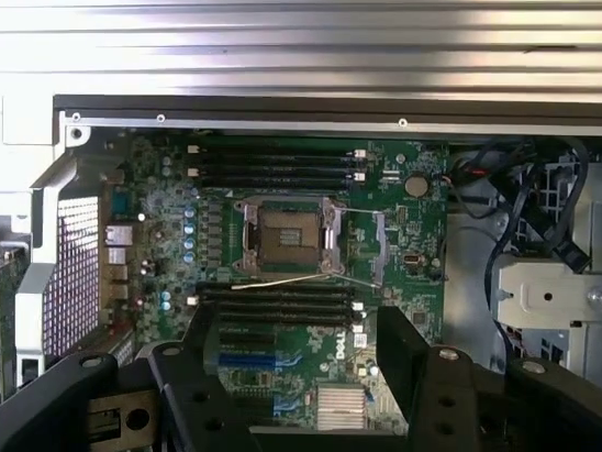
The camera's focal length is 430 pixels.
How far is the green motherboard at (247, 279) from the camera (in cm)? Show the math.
True size ≈ 30.0 cm
Opposite edges: (113, 274), (442, 288)
Apparent size = √((442 - 113)² + (288 - 274)²) = 329 px
Distance from the camera = focal length · true size / apparent size = 430 · 30.0 / 329 = 39.2 cm
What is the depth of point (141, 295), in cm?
39.6
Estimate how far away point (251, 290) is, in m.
0.40
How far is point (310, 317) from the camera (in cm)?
39.8
